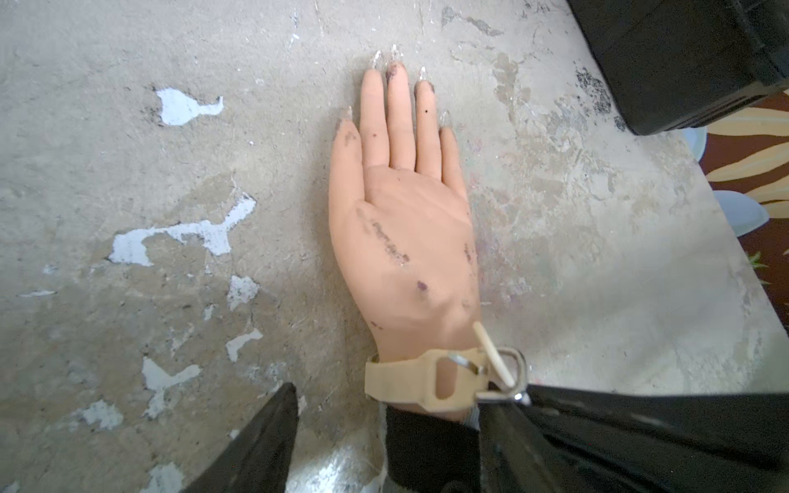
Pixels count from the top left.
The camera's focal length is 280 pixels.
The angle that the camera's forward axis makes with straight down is 26°.
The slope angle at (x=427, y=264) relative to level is 19°.
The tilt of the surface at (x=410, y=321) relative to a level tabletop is 29°.
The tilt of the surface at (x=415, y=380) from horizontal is 66°.
